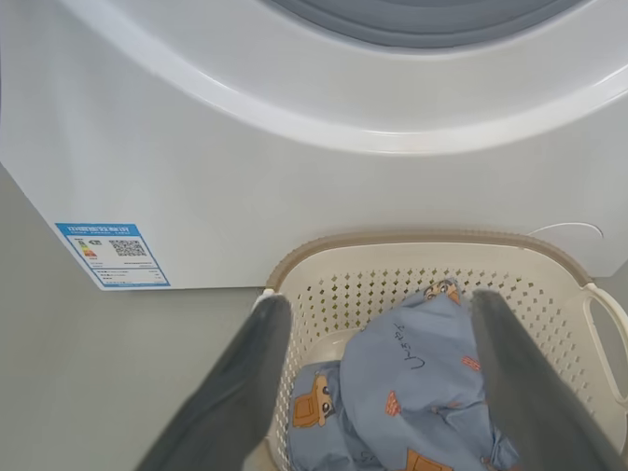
**Point (356, 34) is how far from the camera (inches)? Number only.**
11.2

**Where in the image do you see the clothes, and how far from the camera (in inches)?**
(402, 404), 13.9 in

